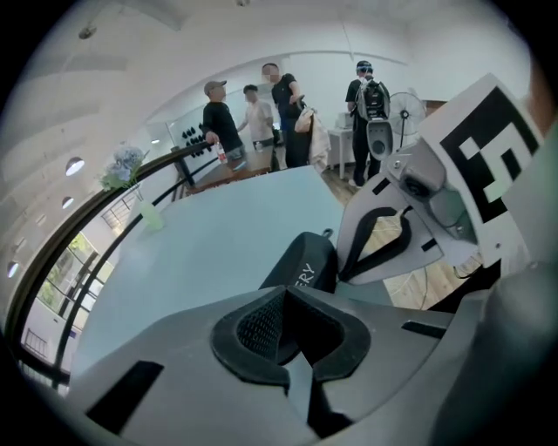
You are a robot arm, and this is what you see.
**In this picture, how far from the camera is point (403, 236)?
[A] 52 millimeters [B] 87 millimeters**
[B]

**Give the depth of point (289, 229) relative to the camera.
[A] 555 millimeters [B] 254 millimeters [C] 116 millimeters [D] 53 millimeters**
[B]

**What's the 3D distance point (289, 229) to point (327, 114)?
[A] 1291 millimeters [B] 5028 millimeters [C] 2548 millimeters [D] 9921 millimeters**
[C]

**At what distance from the camera does point (218, 250) appear?
[A] 248 millimeters [B] 487 millimeters**
[A]

**If I'm looking through this camera, how far away is point (335, 215)?
[A] 256 millimeters [B] 502 millimeters**
[A]

